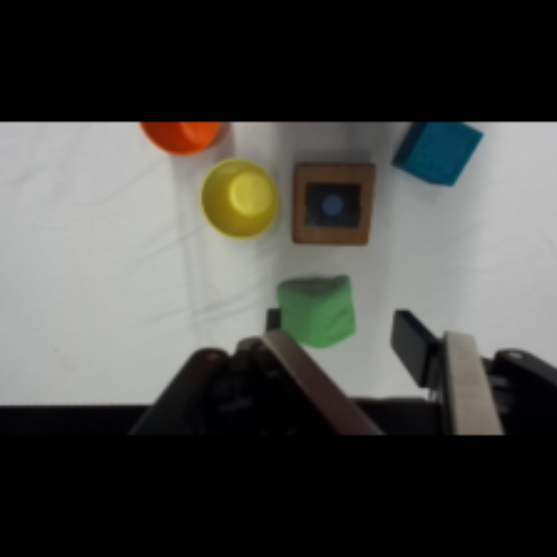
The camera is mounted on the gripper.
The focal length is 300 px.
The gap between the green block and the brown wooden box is 58 mm.
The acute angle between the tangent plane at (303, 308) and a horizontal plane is 32 degrees.
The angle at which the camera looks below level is 71 degrees.
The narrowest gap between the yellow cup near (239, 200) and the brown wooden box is 20 mm.
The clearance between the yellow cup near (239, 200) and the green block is 82 mm.
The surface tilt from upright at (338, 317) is 56 degrees.
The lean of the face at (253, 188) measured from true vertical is 89 degrees.
